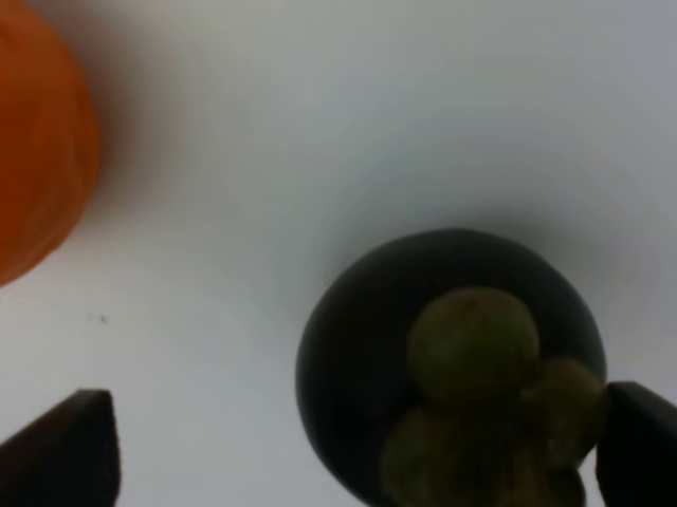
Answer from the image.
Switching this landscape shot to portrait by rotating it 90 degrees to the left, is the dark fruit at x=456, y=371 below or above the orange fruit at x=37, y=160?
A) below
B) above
B)

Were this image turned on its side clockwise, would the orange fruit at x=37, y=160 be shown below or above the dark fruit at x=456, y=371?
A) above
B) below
A)

